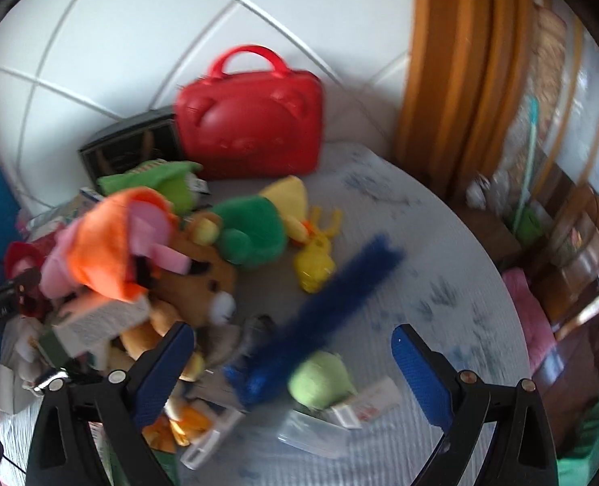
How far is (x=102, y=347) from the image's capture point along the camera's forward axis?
0.693ft

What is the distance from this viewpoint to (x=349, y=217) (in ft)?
1.536

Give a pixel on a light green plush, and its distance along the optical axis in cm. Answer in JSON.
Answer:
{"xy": [323, 378], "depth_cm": 22.7}

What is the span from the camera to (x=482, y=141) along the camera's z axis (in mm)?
633

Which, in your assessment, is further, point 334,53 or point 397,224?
point 334,53

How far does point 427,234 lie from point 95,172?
765mm

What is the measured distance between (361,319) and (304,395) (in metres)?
0.144

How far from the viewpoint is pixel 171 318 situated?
0.689ft

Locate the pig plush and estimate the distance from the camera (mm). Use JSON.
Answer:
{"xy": [101, 252], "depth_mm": 167}

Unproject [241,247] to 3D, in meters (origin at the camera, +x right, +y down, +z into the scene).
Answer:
(-0.069, 0.005, 0.290)

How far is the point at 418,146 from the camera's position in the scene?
660 mm

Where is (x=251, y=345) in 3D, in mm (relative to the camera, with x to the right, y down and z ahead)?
(-54, 117, 262)

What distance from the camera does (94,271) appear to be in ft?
0.558

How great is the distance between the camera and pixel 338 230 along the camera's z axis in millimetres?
440

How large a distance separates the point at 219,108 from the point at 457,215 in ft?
2.818

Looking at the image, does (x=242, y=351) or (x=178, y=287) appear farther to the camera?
(x=242, y=351)

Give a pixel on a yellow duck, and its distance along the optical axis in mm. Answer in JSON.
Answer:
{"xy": [314, 259], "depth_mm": 339}

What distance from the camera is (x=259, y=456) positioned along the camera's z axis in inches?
7.98

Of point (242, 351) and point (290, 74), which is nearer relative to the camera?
point (242, 351)

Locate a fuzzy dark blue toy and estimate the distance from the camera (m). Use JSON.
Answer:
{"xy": [331, 300], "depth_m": 0.304}

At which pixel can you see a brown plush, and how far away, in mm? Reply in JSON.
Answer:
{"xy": [197, 288], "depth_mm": 245}

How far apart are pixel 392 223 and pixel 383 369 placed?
11.10 inches
